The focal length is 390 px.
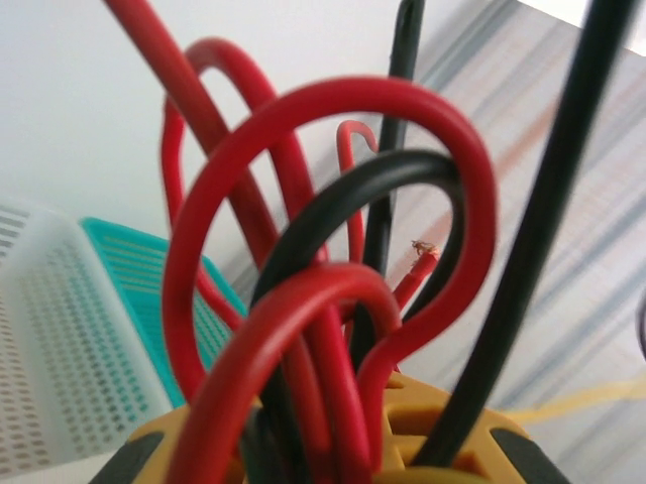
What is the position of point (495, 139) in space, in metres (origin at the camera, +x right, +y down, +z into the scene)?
(0.360, -0.204, 0.799)

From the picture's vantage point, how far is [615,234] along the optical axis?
67.3 cm

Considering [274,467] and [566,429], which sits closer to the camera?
[274,467]

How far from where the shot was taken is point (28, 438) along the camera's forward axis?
0.354m

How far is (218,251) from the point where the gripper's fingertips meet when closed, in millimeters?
856

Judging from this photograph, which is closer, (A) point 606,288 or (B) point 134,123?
(B) point 134,123

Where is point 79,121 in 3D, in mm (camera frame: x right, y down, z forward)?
(-327, -161, 531)

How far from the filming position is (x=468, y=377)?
0.060 meters

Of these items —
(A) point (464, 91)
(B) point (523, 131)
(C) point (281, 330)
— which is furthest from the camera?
(A) point (464, 91)

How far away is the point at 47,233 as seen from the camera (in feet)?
1.584

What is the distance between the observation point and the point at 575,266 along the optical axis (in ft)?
2.245

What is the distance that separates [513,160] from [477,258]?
815 millimetres

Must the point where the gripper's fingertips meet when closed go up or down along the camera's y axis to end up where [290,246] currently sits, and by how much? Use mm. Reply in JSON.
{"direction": "up", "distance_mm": 33}

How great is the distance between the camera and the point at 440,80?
34.59 inches

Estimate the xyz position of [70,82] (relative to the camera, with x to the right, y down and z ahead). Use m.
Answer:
(-0.317, -0.200, 0.495)

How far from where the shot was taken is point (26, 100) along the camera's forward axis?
0.480 metres

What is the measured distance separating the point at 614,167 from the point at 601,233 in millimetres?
125

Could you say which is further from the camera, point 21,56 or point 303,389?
point 21,56

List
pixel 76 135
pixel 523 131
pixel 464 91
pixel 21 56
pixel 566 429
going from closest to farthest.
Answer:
1. pixel 21 56
2. pixel 76 135
3. pixel 566 429
4. pixel 523 131
5. pixel 464 91

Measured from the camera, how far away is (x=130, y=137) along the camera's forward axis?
1.945 feet

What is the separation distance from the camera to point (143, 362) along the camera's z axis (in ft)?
1.279

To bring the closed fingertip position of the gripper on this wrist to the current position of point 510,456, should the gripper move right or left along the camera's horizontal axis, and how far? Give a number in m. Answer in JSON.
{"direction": "right", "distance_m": 0.027}

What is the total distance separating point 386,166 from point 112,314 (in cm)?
44.2

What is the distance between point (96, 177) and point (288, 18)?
0.394 m

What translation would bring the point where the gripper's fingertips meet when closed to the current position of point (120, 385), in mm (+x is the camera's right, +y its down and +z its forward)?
(-196, 109, 289)

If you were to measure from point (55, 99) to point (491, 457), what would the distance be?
0.608m

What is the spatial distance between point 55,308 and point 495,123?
2.692ft
